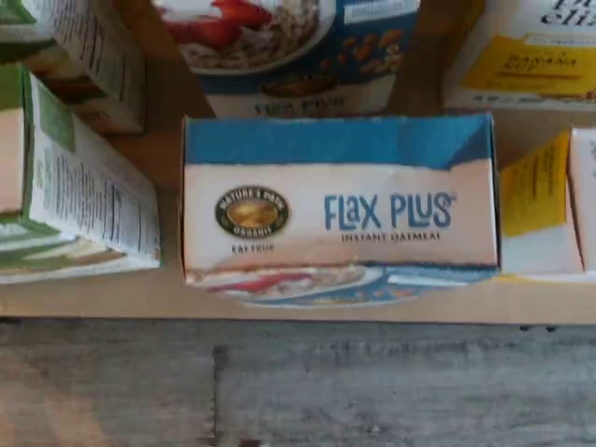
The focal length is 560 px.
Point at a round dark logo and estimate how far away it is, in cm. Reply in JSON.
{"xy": [249, 211], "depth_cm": 22.2}
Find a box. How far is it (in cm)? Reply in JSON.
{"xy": [360, 211], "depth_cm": 22.4}
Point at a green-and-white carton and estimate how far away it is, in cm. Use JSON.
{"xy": [75, 46], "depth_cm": 30.6}
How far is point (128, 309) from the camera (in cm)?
41.7
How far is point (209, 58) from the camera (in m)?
0.302
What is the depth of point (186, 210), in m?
0.220
